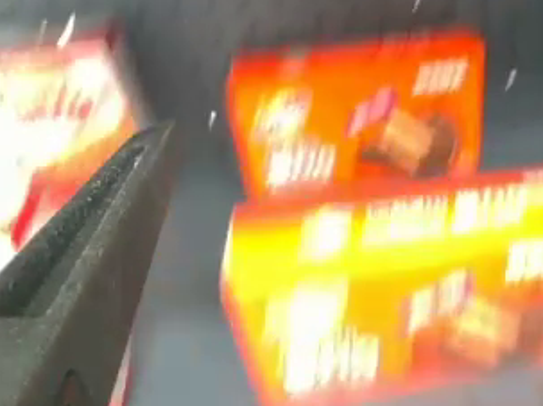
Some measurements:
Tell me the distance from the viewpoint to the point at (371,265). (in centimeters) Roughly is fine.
26 centimeters
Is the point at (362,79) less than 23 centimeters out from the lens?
no
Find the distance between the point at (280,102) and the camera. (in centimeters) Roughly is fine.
40 centimeters
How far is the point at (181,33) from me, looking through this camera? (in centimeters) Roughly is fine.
41 centimeters
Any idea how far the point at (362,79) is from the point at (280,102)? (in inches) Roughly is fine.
2 inches
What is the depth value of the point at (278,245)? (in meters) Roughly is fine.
0.27 meters
